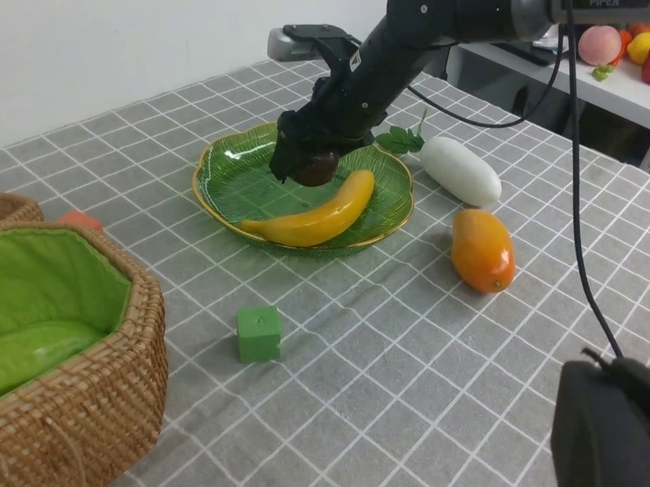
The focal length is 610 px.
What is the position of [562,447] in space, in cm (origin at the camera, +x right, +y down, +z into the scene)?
(4.3, 3.7, 10.9)

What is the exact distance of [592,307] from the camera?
615mm

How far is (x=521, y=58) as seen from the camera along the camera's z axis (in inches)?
48.12

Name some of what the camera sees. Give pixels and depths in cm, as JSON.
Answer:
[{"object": "side table", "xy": [636, 88], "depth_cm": 114.6}]

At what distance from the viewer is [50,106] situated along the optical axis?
2.503ft

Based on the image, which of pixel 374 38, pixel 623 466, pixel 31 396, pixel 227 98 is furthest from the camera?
pixel 227 98

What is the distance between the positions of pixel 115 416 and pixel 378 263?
332 mm

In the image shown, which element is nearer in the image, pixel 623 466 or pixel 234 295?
pixel 623 466

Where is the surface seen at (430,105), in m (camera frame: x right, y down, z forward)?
(0.170, -0.222, 0.973)

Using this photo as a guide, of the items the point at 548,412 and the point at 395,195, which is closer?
the point at 548,412

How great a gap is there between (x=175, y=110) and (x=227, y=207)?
24.2 cm

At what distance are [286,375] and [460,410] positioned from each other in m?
0.154

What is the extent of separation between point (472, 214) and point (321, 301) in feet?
0.624

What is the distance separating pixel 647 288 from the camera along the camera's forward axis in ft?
2.197

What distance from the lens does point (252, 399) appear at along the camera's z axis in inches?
20.21

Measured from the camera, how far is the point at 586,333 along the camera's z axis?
0.610 metres

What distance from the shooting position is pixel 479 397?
53.5 cm

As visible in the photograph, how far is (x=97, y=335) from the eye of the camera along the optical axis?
18.37 inches
